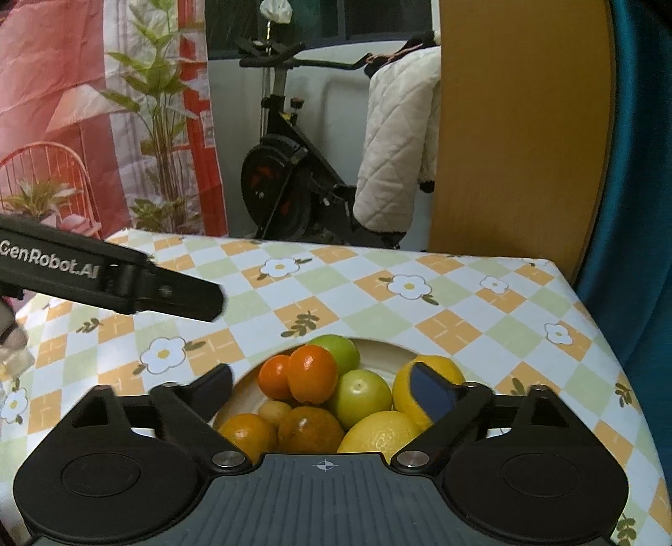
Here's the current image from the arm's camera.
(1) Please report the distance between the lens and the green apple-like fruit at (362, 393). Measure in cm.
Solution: Depth: 20.8 cm.
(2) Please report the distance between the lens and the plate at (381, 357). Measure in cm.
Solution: Depth: 26.8 cm.
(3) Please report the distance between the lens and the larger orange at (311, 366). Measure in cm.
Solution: Depth: 20.6 cm.
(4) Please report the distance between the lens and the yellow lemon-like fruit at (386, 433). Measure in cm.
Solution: Depth: 16.8 cm.
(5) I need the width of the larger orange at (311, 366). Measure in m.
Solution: My estimate is 0.035 m.
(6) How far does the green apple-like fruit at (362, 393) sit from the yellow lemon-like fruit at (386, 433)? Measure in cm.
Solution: Approximately 4.3 cm.
